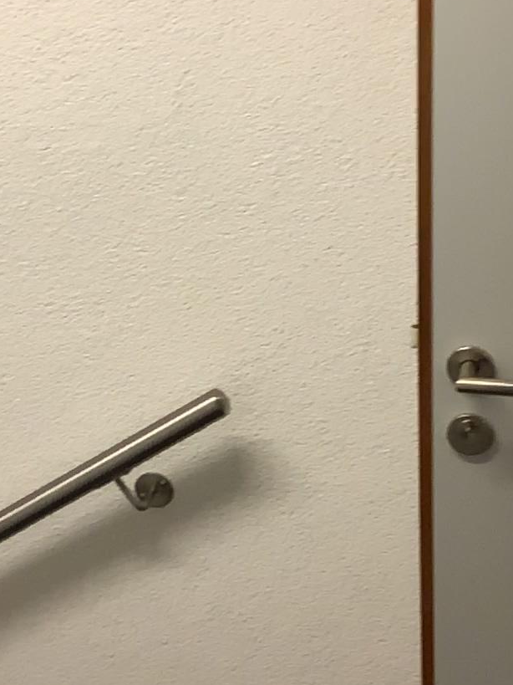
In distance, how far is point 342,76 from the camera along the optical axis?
1695mm

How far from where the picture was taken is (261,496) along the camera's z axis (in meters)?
1.97

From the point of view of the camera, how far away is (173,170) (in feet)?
5.90

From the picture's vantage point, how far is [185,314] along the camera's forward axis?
188cm

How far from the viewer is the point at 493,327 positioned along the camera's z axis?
1.50 metres

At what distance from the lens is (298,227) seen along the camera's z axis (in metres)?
1.79

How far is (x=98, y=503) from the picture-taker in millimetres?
2017

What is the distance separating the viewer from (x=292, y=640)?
205 cm

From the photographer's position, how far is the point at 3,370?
1971mm
